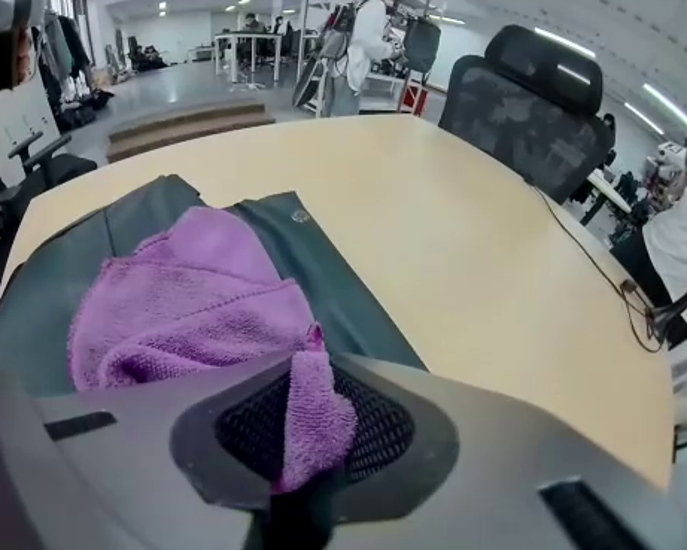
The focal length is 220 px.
Q1. So how far is the spot at (x=334, y=277) from the backpack at (x=350, y=312) (inches)? Answer in JSON.
A1. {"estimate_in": 1.3}

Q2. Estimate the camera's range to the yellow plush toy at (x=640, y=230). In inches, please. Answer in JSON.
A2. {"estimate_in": null}

Q3. Tell me the distance from the camera to the spot at (x=494, y=197). In inches, please. Answer in JSON.
A3. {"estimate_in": 14.9}

Q4. Give the depth of the spot at (x=471, y=204) relative to the camera. In inches, please. Answer in JSON.
A4. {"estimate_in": 13.3}

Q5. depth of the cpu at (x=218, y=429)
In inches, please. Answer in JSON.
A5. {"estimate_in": null}

